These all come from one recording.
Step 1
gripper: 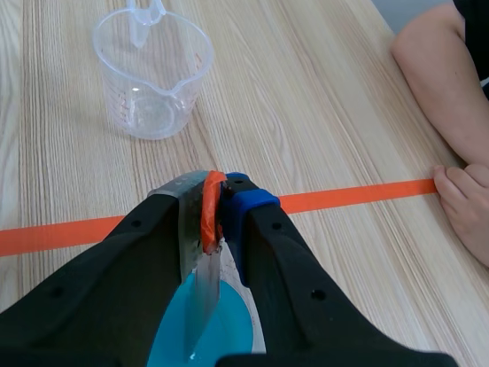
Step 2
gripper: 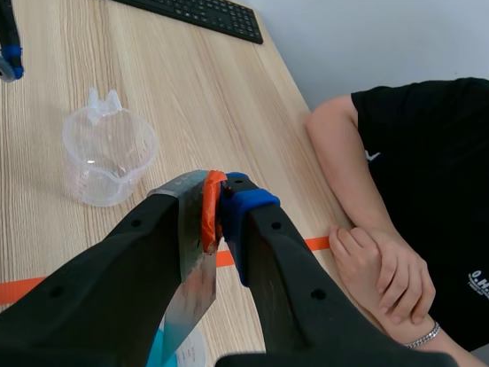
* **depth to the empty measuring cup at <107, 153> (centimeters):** 44.3
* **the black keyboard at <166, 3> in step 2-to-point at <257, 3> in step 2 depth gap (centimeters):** 18.3
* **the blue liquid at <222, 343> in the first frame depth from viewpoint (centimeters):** 24.2
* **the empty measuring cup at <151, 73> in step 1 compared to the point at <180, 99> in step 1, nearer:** point at <180, 99> in step 1
